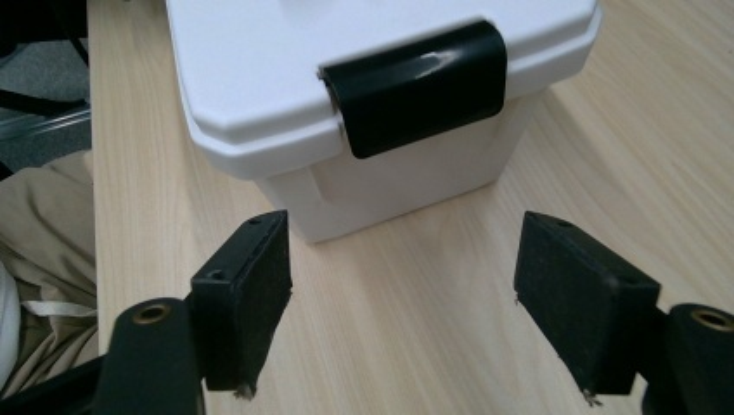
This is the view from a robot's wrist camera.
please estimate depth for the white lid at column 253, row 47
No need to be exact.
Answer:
0.15 m.
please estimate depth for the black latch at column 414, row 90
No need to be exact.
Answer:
0.14 m.
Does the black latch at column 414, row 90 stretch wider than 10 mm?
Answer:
Yes.
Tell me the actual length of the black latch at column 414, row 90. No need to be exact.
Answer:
0.07 m.
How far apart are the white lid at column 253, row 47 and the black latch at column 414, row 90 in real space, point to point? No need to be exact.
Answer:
0.07 m.
